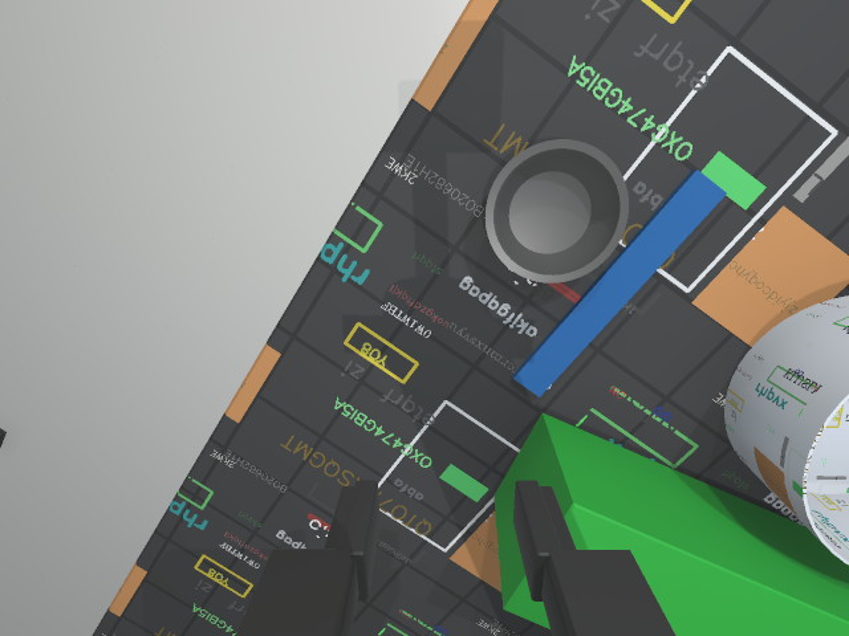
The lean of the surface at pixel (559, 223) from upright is 90 degrees.
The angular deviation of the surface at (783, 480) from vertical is 2 degrees.
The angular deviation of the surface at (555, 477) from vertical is 0 degrees.
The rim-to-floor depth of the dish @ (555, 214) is 14 mm.
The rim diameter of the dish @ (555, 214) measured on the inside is 55 mm.
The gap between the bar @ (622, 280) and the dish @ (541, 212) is 13 mm.
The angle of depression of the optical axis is 73 degrees.
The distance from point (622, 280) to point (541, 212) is 52 mm.
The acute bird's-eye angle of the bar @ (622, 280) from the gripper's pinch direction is 54 degrees.
